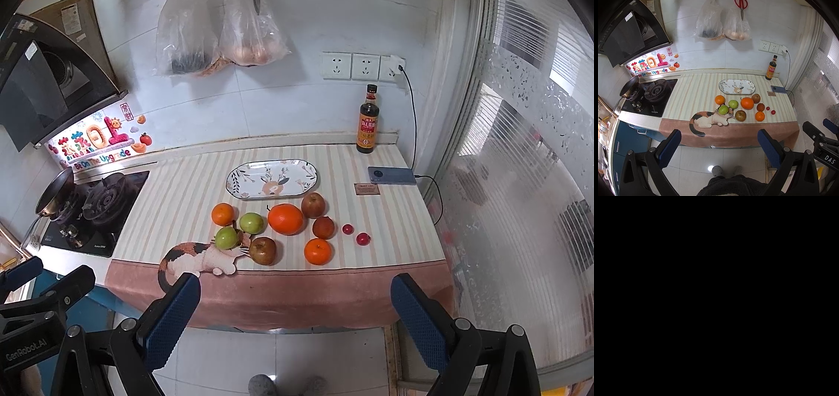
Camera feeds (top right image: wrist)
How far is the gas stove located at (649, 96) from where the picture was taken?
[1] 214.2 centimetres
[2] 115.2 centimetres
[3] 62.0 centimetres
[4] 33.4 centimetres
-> 3
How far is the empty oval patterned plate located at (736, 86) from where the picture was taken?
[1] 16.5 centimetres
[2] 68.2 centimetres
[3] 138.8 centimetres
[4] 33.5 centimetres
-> 2
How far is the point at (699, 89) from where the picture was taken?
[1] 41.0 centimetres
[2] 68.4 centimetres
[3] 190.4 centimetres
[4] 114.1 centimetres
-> 2
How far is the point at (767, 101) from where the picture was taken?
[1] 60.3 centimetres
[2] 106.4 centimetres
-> 1
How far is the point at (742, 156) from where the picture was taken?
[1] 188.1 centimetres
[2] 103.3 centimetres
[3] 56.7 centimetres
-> 2
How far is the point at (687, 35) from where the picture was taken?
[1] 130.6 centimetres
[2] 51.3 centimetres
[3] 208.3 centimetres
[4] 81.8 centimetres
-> 2
